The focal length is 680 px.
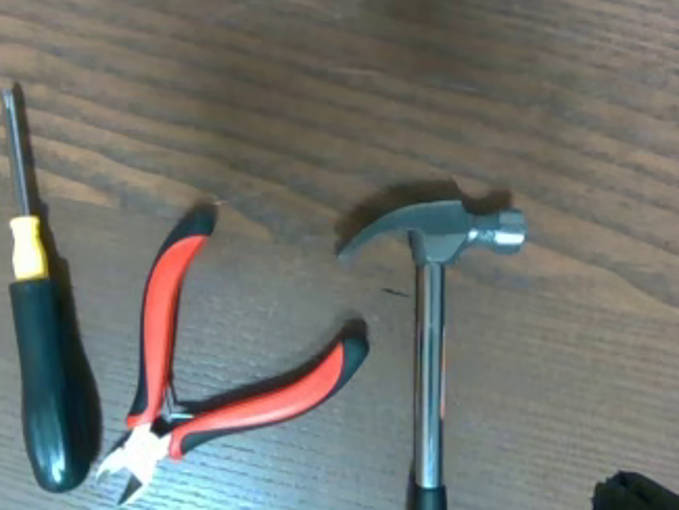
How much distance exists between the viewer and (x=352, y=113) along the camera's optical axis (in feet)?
0.858

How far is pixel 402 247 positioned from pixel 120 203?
0.108 m

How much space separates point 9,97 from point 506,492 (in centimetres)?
24.0

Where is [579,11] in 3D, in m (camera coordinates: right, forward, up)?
(0.091, 0.271, 0.093)

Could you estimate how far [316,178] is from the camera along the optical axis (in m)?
0.259

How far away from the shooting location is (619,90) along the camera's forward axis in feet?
0.887

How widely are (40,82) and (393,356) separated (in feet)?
0.562

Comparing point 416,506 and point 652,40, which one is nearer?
point 416,506

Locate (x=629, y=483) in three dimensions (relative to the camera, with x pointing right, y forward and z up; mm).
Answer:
(38, 92, -30)

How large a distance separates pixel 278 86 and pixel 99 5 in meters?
0.077

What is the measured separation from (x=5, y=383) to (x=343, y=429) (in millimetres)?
129

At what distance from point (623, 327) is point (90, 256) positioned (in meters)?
0.202

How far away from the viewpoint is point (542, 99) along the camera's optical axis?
0.268 meters

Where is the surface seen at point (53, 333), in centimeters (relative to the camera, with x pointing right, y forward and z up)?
(-10.3, 23.3, -2.8)

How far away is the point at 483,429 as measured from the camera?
258mm

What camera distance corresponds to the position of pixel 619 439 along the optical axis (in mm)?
263

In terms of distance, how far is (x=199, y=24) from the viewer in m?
0.259

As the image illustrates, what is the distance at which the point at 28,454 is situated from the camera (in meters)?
0.229

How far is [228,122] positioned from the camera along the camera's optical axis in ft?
0.844
